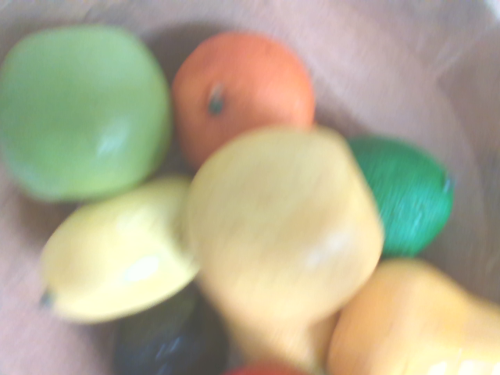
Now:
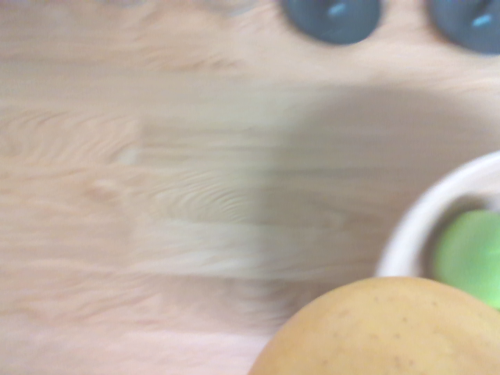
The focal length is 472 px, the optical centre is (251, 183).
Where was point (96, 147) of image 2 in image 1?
out of view
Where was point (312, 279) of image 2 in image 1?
out of view
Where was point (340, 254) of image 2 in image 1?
out of view
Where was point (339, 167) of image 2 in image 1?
out of view
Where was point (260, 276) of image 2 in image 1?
out of view
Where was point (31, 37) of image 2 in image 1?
out of view
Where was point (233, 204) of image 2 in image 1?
out of view
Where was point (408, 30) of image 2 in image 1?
out of view
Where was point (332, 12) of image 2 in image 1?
out of view
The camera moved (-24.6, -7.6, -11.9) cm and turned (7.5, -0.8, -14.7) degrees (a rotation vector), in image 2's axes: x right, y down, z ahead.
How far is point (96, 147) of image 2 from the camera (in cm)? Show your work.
Match in image 1: out of view, so can't triangulate
Depth ≈ 44.0 cm
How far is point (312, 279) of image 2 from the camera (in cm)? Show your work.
Match in image 1: out of view, so can't triangulate
Depth ≈ 43.3 cm
